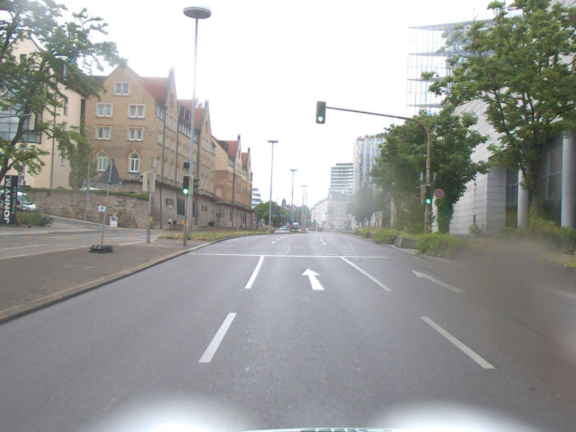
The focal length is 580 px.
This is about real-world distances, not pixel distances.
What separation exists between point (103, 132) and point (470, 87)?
64.2m

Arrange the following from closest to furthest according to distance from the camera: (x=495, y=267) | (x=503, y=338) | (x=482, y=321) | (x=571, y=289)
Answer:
(x=503, y=338) < (x=482, y=321) < (x=571, y=289) < (x=495, y=267)

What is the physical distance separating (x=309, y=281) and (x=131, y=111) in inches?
2746

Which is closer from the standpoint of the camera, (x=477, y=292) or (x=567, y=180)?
(x=477, y=292)

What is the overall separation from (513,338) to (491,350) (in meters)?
0.88

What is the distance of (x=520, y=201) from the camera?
4285 centimetres

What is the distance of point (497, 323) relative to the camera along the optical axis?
8.25 meters

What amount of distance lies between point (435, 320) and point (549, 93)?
14.0 m

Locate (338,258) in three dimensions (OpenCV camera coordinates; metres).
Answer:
(1.81, 1.46, 20.73)

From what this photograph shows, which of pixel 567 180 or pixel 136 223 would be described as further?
pixel 136 223

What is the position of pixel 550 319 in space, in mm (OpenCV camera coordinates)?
(4018, 1501, 8706)

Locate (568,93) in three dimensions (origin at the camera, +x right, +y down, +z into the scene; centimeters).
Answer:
(927, -385, 1877)

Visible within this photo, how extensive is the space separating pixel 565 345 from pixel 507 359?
1214 millimetres

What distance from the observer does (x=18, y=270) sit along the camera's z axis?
13.1 meters

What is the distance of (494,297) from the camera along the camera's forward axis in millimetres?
10803

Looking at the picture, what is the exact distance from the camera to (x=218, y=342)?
23.3 feet

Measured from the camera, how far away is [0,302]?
30.4 feet

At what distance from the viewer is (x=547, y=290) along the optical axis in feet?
37.4

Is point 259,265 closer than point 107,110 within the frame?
Yes

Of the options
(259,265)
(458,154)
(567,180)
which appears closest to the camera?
(259,265)

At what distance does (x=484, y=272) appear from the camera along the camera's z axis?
15.1 m

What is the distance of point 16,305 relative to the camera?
9.04m

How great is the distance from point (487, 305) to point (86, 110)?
76.3 m
